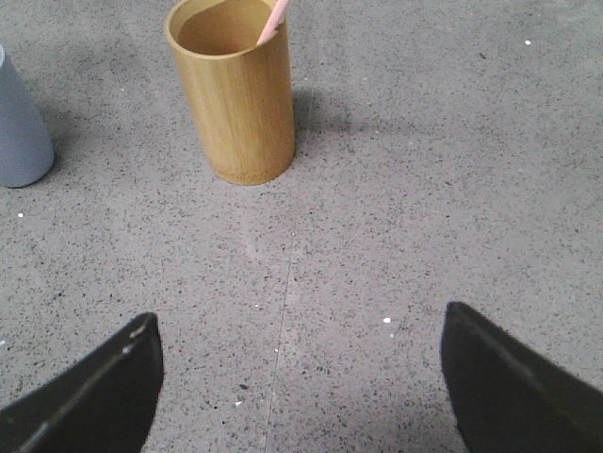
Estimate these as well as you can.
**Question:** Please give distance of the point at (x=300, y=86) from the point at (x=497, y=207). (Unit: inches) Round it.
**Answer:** About 9 in

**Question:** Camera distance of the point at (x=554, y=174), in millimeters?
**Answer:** About 382 mm

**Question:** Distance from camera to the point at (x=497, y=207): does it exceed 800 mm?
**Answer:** No

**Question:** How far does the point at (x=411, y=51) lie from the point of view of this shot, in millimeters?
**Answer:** About 482 mm

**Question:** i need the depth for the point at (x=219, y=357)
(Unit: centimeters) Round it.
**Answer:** About 31 cm

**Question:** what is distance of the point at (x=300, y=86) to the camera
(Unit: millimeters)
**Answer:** About 462 mm

